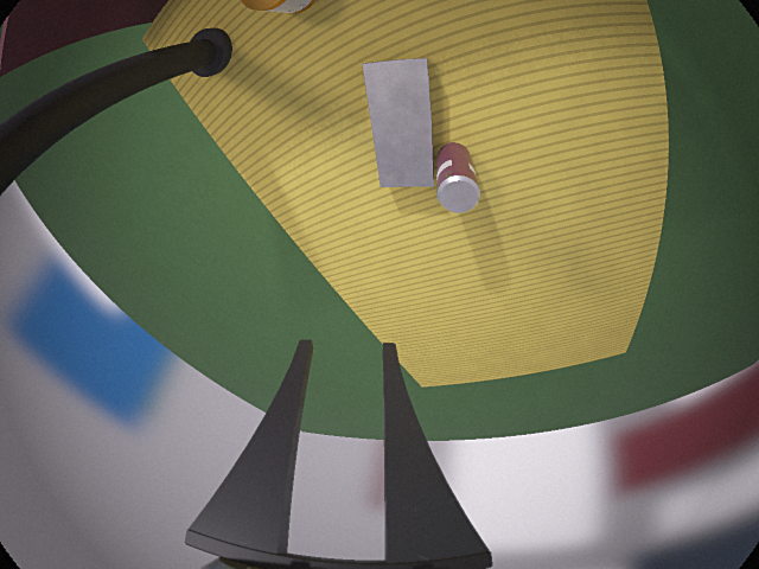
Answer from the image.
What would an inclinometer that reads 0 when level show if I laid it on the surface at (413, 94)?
0 degrees

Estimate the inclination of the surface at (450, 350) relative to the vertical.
90 degrees

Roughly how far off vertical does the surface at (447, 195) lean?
89 degrees

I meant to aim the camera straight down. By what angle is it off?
48 degrees

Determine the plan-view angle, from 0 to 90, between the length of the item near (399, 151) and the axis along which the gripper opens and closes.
81 degrees

